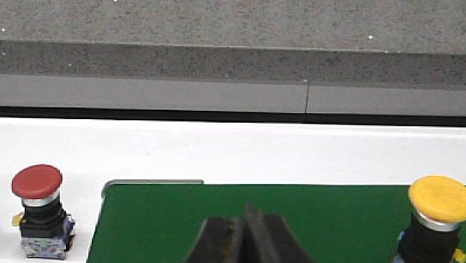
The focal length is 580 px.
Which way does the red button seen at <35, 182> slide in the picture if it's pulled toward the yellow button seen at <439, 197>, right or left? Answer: right
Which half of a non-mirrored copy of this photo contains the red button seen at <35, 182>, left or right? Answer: left
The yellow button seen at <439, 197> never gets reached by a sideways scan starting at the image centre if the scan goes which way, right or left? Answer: left
